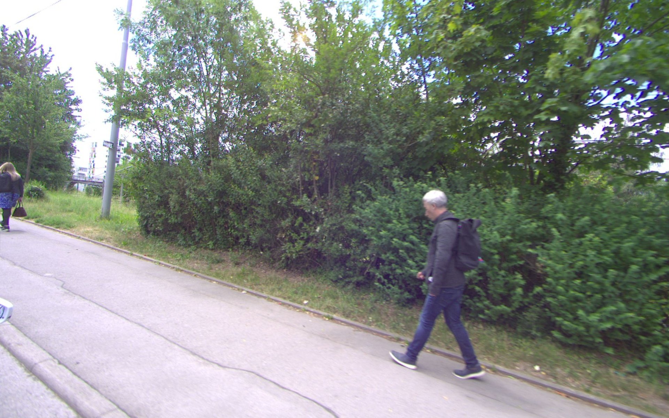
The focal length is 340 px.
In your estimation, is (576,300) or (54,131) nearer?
(576,300)

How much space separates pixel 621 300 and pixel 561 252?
76 cm

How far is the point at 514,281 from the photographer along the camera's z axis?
4568 millimetres

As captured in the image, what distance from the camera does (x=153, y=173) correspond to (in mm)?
9267

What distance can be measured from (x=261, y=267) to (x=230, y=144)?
3.60 m

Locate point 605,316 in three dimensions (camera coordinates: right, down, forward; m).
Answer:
(3.08, 1.08, 3.94)

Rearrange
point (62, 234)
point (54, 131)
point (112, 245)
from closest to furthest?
point (112, 245)
point (62, 234)
point (54, 131)

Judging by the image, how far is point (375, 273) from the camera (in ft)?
18.7

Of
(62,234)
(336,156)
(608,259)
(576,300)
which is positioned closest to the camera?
(608,259)

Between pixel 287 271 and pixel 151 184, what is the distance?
465cm

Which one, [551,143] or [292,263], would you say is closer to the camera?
[551,143]

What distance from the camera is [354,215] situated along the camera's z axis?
611 centimetres

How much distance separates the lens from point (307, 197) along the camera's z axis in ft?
22.2

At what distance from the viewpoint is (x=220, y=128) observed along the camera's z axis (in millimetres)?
8507

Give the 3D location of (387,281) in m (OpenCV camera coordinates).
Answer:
(0.94, 1.12, 6.32)

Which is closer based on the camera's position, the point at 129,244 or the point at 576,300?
the point at 576,300

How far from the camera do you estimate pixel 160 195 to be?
27.9 ft

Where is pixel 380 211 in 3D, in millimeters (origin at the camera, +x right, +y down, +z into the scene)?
(701, -97, 5409)

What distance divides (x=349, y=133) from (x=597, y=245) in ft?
12.8

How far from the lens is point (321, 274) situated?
655 cm

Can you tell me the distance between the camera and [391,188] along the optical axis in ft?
19.5

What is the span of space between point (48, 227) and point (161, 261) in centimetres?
534

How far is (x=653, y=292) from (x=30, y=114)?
28.7m
